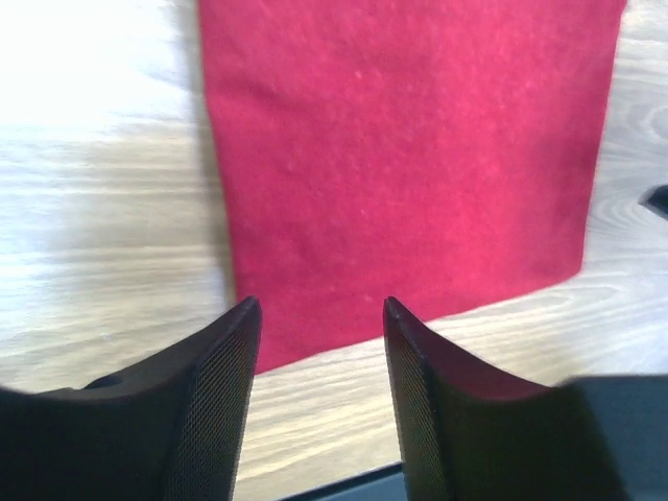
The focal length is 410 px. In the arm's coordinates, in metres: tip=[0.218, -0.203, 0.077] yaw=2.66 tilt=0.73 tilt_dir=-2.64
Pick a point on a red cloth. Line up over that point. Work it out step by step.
Red cloth: pixel (407, 143)
Spot straight below the gripper: (268, 262)
Error right in the image ≈ 0.081 m
Error up in the image ≈ 0.056 m
Image right, in the arm's axes = (cos(yaw), sin(yaw)) = (cos(2.66), sin(2.66)) = (-0.886, 0.463)
Image up, in the arm's axes = (-sin(yaw), cos(yaw)) = (-0.463, -0.886)
Move = error right × image right + error up × image up = 0.081 × (-0.886, 0.463) + 0.056 × (-0.463, -0.886) = (-0.098, -0.012) m
Target = tip + move = (0.218, -0.203) + (-0.098, -0.012) = (0.120, -0.215) m
Distance to move = √((-0.098)² + (-0.012)²) = 0.099 m
Lined up already (within 0.02 m)? 0.099 ≥ 0.02, so no
